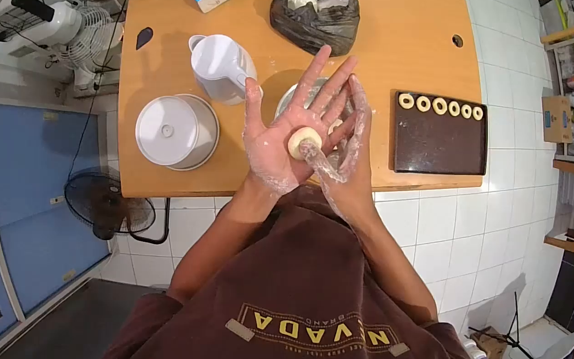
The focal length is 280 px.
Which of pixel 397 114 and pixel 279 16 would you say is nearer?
pixel 279 16

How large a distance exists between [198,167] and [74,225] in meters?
0.796

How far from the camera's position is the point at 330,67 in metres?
0.755

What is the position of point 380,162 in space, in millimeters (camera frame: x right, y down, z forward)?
(272, -49, 786)

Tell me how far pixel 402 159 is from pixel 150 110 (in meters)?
0.699

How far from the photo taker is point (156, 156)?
621 millimetres

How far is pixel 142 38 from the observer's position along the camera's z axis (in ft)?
2.270

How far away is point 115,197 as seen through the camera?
1173 millimetres

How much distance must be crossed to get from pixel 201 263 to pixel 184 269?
4.0cm

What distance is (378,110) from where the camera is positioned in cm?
76.6

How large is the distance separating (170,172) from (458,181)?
2.958 ft

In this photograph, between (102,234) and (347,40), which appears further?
(102,234)

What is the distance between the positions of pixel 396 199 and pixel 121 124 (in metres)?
1.460

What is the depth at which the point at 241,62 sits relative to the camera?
0.550 metres

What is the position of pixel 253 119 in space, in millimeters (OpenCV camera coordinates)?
(-38, -68, 313)

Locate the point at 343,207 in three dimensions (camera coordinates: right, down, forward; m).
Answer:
(0.064, 0.031, 0.314)

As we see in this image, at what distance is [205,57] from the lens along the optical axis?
52.4 centimetres

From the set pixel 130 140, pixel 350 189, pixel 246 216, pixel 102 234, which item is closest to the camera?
pixel 350 189

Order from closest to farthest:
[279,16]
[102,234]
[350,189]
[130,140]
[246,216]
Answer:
1. [350,189]
2. [246,216]
3. [279,16]
4. [130,140]
5. [102,234]

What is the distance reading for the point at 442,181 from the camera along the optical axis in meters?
0.798

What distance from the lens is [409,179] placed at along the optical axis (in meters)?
0.785

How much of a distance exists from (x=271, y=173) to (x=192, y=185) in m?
0.534
